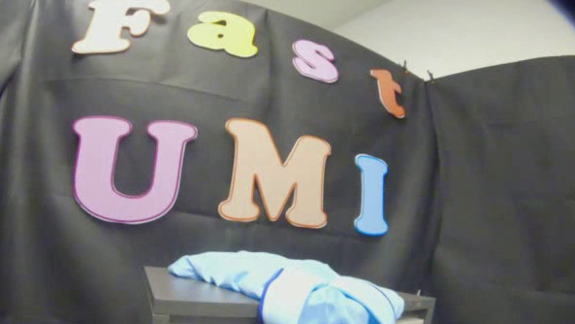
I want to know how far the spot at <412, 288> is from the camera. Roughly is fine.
108 centimeters
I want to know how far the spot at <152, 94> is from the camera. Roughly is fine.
79 centimeters
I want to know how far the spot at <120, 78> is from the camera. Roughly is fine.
77 centimeters
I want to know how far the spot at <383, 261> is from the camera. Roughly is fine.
101 centimeters
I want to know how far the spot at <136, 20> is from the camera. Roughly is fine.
86 centimeters
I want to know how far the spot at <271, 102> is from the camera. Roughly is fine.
97 centimeters
